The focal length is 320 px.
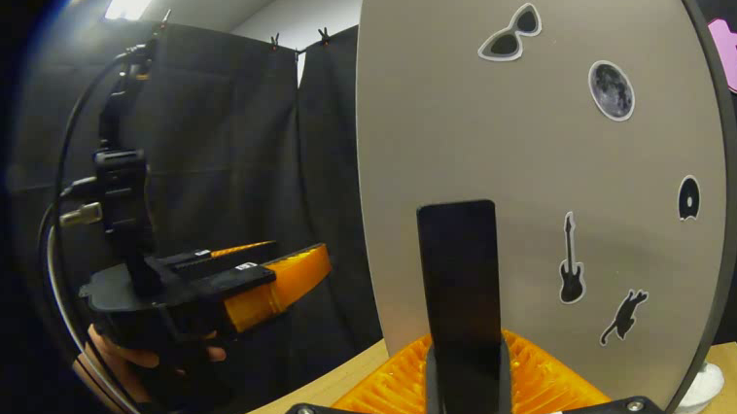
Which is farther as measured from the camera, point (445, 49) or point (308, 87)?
point (308, 87)

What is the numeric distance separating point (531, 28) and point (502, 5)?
0.02 meters

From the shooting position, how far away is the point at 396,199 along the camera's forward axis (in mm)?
144

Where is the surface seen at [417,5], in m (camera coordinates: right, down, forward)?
(0.017, -0.121, 0.133)

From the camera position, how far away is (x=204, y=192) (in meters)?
1.04

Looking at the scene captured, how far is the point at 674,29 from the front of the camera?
11.0 cm

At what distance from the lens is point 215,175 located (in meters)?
1.02

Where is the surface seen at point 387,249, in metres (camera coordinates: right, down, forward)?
(0.008, 0.022, 0.144)

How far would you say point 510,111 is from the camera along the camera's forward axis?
5.35 inches

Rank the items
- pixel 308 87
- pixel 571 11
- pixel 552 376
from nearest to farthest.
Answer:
pixel 552 376
pixel 571 11
pixel 308 87

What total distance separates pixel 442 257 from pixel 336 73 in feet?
3.31

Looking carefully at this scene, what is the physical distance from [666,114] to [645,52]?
0.05 meters

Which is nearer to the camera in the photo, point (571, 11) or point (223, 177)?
point (571, 11)

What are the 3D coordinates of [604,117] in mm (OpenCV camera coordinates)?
(128, -58, 130)

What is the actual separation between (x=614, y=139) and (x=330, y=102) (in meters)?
0.94

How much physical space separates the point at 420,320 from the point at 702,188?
22.5cm

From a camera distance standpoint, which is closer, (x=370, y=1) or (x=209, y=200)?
(x=370, y=1)

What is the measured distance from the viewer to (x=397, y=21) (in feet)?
0.44

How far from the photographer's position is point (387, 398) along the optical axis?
0.296 feet

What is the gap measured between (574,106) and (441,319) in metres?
0.14

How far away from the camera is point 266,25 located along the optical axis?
149.5cm

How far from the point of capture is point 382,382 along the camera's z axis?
0.10 metres

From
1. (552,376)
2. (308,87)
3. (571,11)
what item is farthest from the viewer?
(308,87)
